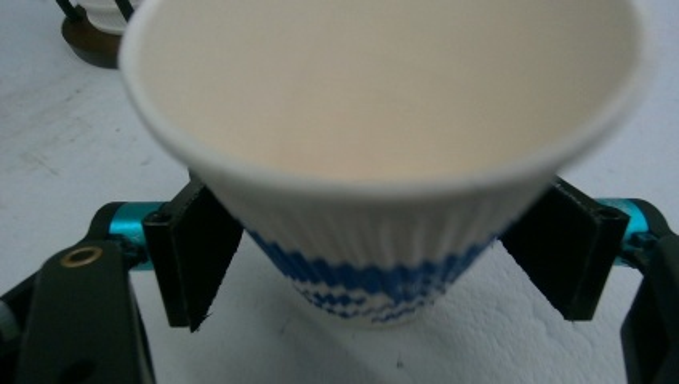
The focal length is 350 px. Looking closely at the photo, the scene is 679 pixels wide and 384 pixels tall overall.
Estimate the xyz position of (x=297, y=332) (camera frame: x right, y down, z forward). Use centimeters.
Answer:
(-1.4, 4.6, 11.3)

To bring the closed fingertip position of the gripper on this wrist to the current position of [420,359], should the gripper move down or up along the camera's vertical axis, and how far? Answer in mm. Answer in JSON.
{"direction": "down", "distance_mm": 45}

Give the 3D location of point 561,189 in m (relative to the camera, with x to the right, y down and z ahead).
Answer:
(0.049, 0.000, 0.076)

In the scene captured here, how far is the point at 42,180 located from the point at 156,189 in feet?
0.183

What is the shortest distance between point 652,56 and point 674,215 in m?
0.109

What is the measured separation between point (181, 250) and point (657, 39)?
26.7 cm

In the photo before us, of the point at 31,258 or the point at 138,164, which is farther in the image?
the point at 138,164

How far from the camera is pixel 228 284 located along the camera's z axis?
0.123 m

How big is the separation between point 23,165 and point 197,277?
5.76 inches

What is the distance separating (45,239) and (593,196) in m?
0.219

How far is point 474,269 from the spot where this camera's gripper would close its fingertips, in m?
0.045

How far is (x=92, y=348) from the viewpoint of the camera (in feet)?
0.154

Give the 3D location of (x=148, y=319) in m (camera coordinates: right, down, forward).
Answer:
(-0.065, 0.043, 0.117)

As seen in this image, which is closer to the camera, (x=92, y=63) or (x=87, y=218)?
(x=87, y=218)

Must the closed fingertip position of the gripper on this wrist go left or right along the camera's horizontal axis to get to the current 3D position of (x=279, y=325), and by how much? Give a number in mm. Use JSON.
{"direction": "left", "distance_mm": 28}

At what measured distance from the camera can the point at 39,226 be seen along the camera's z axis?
0.463ft

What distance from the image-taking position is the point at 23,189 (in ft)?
0.503

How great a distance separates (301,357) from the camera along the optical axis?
4.24 inches

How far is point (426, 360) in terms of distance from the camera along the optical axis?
10.6 centimetres

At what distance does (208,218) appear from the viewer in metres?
0.082

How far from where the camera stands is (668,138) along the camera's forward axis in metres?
0.154

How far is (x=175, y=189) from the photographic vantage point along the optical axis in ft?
0.489

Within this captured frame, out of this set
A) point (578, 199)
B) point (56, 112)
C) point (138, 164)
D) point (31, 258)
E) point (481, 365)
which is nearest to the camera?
point (578, 199)

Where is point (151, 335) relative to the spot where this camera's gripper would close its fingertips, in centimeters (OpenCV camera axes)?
(-7.1, 4.1, 0.1)

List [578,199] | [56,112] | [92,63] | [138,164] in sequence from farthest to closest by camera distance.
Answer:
[92,63] > [56,112] > [138,164] > [578,199]

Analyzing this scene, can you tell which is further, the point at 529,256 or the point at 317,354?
the point at 317,354
